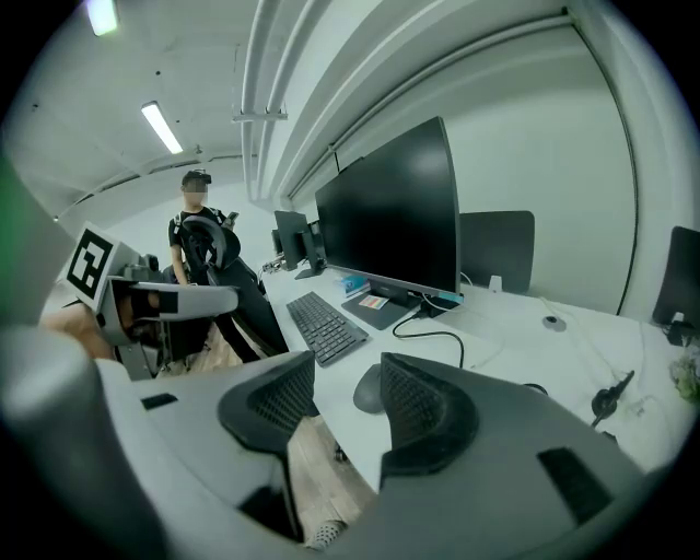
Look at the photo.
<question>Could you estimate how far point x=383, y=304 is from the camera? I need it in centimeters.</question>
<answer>52.1 cm</answer>
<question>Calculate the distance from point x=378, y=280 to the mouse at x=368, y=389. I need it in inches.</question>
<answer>10.8 in</answer>
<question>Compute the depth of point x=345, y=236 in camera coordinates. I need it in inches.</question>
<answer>20.9 in</answer>
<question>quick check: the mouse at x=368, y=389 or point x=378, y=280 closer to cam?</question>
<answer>the mouse at x=368, y=389</answer>
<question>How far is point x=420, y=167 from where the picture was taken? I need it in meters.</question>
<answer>0.253 m</answer>
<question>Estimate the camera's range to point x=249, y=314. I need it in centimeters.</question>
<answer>35.3 cm</answer>
